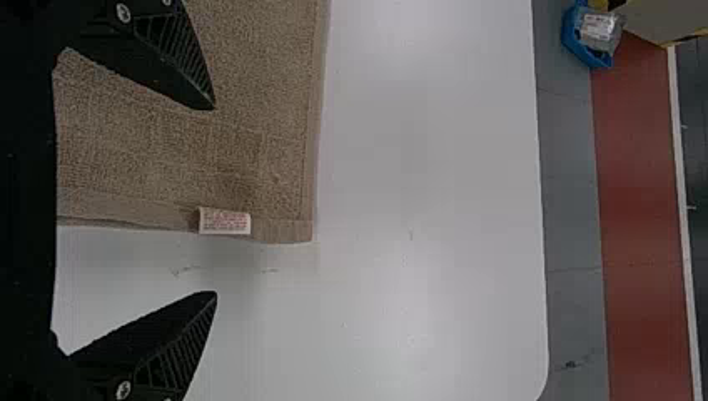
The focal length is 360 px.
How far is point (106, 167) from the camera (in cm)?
18.3
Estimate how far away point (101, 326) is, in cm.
19.0
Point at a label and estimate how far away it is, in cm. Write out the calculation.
Pixel: (219, 221)
Edge pixels: (199, 221), (251, 221)
Size in the image = 251 - 199 = 52 px
True size ≈ 2.7 cm
Depth = focal length * true size / size in the image = 360 * 2.7 / 52 = 18.7 cm
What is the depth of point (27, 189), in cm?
9.0
